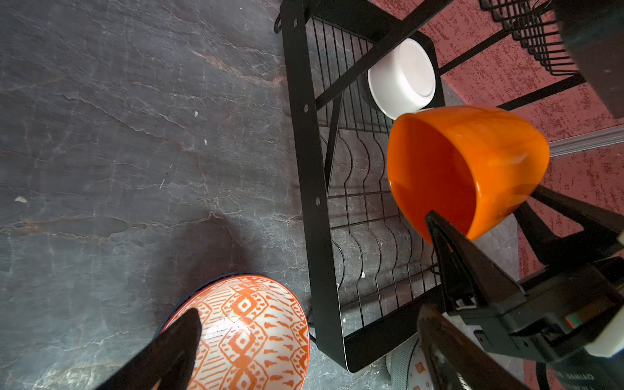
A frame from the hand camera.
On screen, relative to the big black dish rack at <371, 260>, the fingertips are lower.
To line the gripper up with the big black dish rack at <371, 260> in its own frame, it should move 9.8 cm right and 14.7 cm down.
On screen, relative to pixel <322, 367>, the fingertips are higher.
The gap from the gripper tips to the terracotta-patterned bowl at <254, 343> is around 14.6 cm.
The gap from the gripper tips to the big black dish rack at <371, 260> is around 26.2 cm.
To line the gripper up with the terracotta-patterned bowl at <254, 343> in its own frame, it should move 5.0 cm left and 12.2 cm down.
